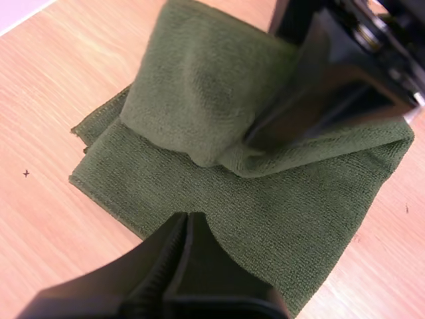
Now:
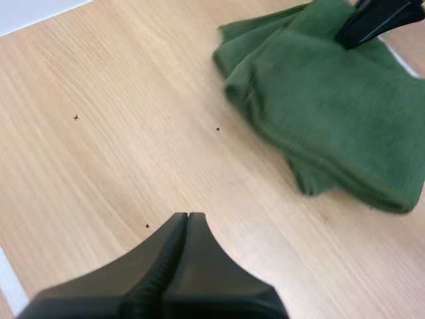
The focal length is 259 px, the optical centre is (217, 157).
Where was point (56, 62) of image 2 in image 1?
out of view
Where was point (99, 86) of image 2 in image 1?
[48, 127]
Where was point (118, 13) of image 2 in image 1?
[56, 31]
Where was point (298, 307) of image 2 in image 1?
out of view
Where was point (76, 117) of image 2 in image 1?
[26, 173]
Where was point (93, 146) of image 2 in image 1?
[54, 205]
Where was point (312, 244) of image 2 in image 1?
[344, 272]
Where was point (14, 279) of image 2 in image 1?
out of view
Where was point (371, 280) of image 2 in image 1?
out of view
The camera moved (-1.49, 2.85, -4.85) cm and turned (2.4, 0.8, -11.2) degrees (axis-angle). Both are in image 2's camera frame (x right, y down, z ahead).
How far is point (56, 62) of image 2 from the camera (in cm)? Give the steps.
Same point in image 1: out of view, so can't triangulate
Estimated depth ≈ 25.2 cm
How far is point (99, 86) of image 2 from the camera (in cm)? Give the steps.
Same point in image 1: (48, 127)
Lens distortion: small
Corrected for the turn = (48, 127) rotated by (-2.4, -0.8, 11.2) degrees = (52, 105)
Disparity in x = 52 - 99 = -47 px
Pixels from centre = 52 - 217 = -165 px
Depth = (focal length · move right - pixels from centre · move ahead) / disparity = (259 · (-1.49) - (-165) · (-4.85)) / (-47) = (-385.91 - 800.25) / (-47) = -1186.16 / (-47) = 25.2 cm
